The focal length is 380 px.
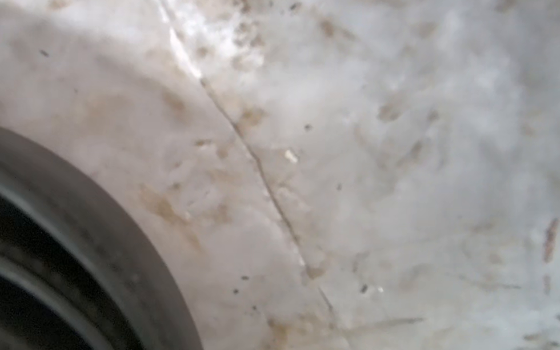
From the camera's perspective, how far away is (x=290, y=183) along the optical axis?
3.60 inches

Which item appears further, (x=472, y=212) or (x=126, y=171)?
(x=472, y=212)

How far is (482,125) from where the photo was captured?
10.2cm

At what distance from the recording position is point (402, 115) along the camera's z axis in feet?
0.32

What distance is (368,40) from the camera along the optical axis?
94 mm

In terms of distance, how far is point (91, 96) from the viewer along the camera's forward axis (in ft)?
0.26

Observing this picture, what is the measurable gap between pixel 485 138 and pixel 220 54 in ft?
0.20

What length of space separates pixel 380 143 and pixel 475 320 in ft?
0.15

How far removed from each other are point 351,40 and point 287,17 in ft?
0.05

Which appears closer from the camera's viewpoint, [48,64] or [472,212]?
[48,64]

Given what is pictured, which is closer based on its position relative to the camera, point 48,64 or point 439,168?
point 48,64

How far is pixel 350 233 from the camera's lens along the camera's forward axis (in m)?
0.10

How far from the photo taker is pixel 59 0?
76 millimetres

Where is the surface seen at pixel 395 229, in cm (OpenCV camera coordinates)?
(2.5, 1.2, 9.8)

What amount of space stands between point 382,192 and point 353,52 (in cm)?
2.9

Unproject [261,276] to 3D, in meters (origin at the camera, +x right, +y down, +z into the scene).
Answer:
(-0.005, 0.022, 0.091)

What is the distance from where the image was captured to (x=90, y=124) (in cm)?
7.9

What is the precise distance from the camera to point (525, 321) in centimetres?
10.8

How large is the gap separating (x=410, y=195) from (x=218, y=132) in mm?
45

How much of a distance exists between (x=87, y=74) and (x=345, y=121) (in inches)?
2.26

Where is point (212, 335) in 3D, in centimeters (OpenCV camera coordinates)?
(-1.6, 3.6, 8.8)
